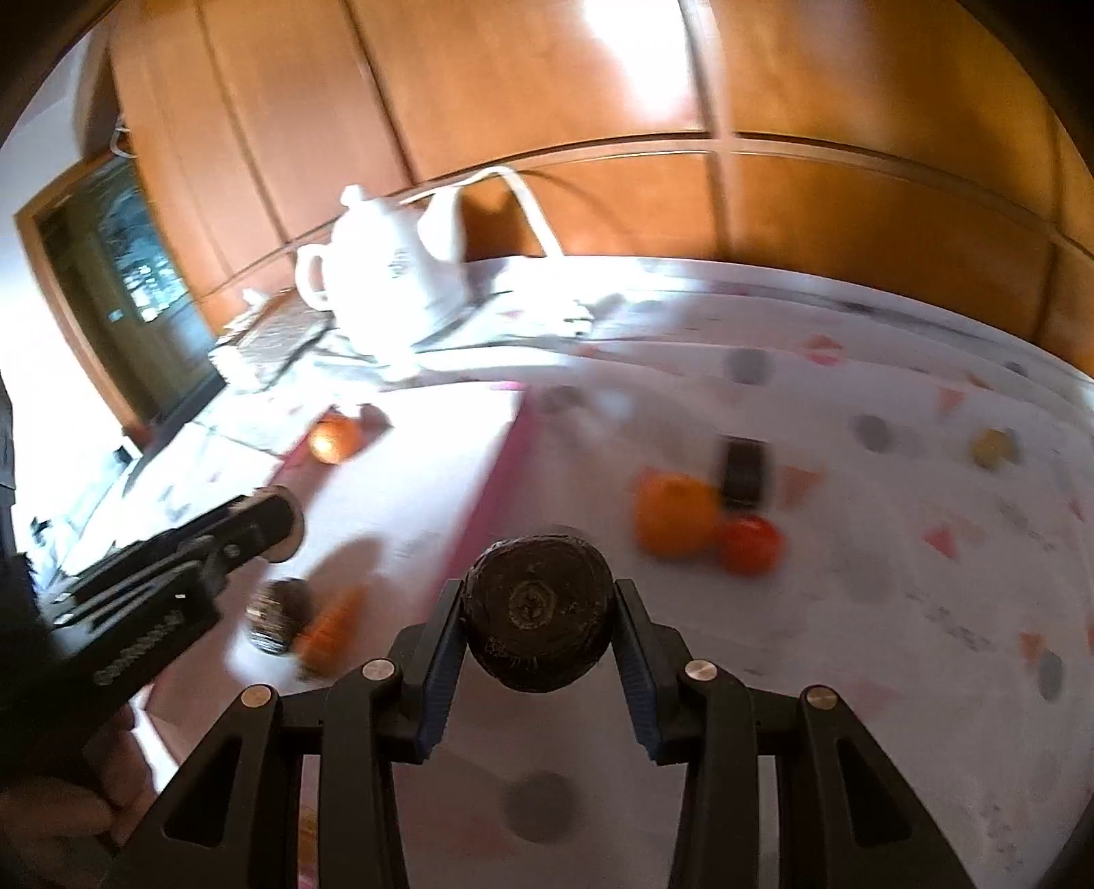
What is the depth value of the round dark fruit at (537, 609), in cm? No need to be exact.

Roughly 10 cm.

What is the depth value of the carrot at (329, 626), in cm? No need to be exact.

Roughly 19 cm.

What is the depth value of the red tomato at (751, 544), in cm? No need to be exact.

Roughly 16 cm.

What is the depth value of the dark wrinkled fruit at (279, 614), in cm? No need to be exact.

Roughly 19 cm.

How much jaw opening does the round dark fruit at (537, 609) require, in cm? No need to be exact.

4 cm or so.

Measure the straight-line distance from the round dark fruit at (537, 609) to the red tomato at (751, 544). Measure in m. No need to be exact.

About 0.11 m apart.

